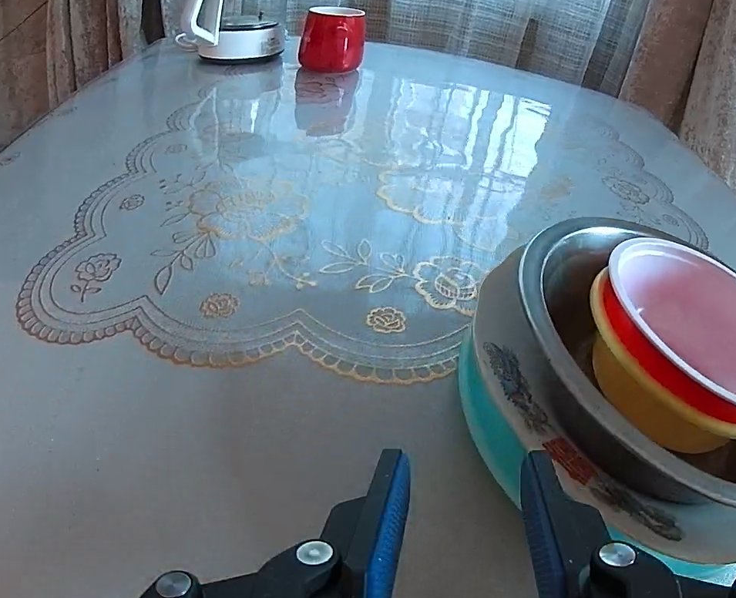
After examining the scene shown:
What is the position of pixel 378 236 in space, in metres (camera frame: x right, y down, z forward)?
(0.006, -0.042, 0.318)

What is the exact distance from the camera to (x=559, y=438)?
15.0cm

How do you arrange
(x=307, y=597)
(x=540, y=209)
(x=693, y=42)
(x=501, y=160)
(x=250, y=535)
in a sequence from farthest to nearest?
(x=693, y=42) → (x=501, y=160) → (x=540, y=209) → (x=250, y=535) → (x=307, y=597)

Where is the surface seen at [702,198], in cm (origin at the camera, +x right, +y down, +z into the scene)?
(42.3, -14.2, 49.1)

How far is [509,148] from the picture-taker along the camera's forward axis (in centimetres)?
47.6

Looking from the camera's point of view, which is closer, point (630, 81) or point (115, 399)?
point (115, 399)

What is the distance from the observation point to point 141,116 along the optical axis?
0.454 m

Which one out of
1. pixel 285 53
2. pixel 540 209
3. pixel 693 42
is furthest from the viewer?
pixel 693 42

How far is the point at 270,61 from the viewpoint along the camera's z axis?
63.1cm

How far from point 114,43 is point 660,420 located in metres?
1.276

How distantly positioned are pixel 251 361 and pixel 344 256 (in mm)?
100

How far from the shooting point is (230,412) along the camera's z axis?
20.6cm

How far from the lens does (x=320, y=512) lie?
0.175 m

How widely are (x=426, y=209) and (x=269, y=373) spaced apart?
7.48 inches

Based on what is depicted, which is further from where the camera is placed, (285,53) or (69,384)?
(285,53)

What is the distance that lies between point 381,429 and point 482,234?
184mm

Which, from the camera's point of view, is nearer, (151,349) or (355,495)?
(355,495)

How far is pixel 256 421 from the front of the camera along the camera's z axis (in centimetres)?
20.4

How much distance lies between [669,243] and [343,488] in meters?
0.198

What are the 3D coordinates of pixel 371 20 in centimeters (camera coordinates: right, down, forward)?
(-2.4, -67.8, 101.5)

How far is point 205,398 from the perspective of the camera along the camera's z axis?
0.210m

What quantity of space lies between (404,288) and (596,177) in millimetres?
309

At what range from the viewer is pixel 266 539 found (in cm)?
16.4
